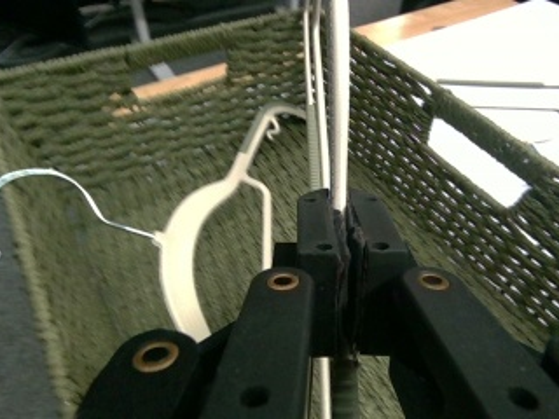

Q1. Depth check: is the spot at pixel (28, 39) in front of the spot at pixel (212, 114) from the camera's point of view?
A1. nope

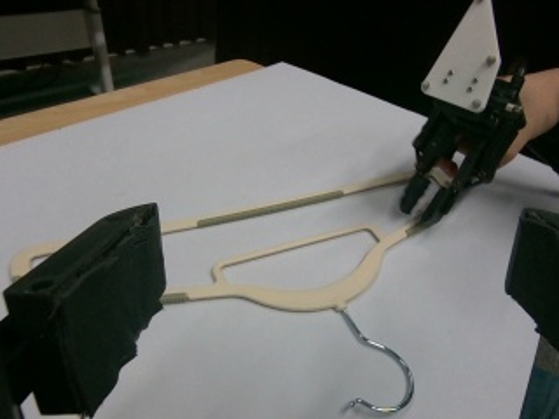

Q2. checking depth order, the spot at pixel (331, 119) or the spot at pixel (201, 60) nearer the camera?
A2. the spot at pixel (331, 119)

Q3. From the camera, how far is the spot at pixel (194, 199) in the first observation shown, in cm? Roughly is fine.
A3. about 23 centimetres

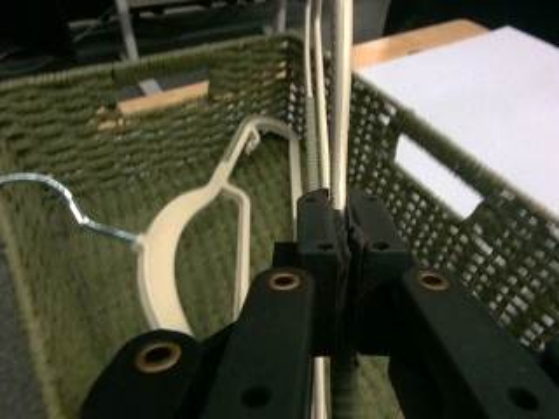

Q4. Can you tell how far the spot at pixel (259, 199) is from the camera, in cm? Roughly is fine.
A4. about 36 centimetres

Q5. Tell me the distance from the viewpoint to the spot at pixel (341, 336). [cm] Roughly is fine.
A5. about 9 centimetres

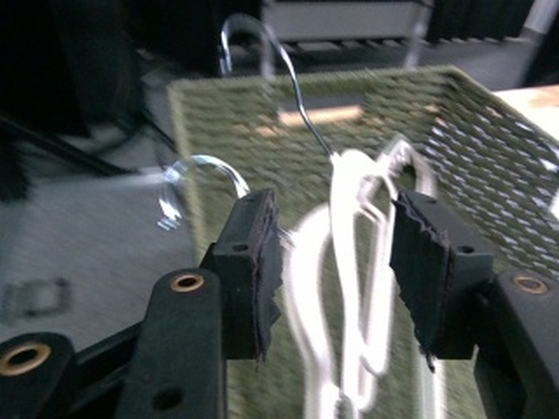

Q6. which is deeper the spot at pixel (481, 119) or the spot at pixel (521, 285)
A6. the spot at pixel (481, 119)

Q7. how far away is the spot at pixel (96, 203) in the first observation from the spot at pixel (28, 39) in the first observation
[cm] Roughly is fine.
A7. about 179 centimetres

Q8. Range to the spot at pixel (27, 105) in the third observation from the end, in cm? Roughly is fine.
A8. about 175 centimetres

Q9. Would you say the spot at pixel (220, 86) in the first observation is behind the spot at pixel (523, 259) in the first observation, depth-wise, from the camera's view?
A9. yep

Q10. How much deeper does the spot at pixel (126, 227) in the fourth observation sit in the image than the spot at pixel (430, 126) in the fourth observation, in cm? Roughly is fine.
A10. about 84 centimetres

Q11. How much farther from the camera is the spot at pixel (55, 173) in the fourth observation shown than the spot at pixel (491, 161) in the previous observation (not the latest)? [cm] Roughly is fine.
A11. 94 centimetres

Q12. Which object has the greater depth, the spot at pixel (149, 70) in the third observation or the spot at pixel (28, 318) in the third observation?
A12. the spot at pixel (149, 70) in the third observation

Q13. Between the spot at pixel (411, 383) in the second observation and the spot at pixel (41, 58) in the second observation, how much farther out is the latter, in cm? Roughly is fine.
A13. about 178 centimetres

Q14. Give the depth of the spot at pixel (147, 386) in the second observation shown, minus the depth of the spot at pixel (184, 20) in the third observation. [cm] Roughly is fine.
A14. -187 centimetres

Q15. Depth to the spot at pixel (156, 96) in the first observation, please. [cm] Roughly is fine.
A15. about 31 centimetres

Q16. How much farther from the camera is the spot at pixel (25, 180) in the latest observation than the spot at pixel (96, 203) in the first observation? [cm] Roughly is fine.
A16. 97 centimetres

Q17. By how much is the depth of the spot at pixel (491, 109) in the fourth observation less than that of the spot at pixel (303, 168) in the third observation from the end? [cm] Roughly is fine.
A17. 12 centimetres

